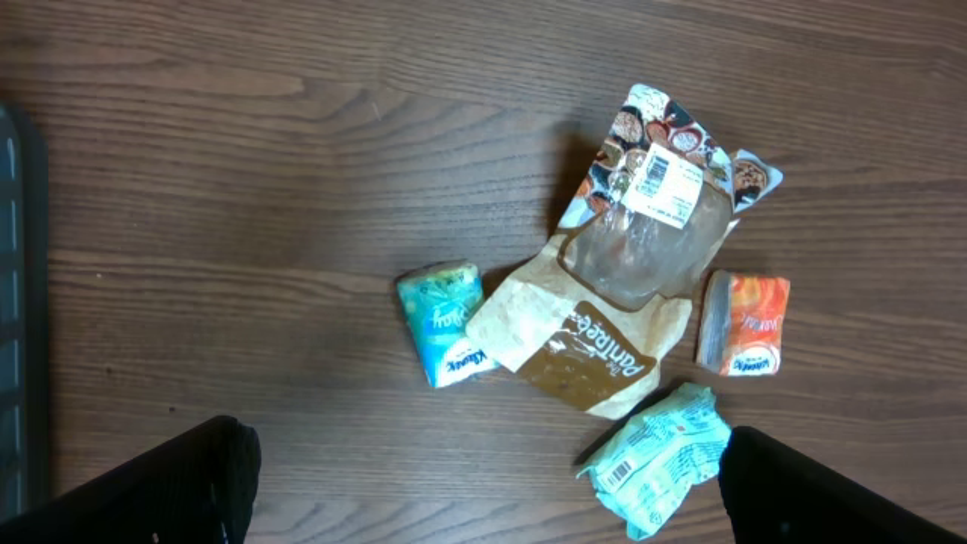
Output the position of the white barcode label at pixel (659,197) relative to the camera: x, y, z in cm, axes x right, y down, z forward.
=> (10.5, -4.6, 29.7)
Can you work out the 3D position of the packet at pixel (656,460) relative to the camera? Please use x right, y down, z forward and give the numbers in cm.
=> (12.6, 13.7, 35.9)
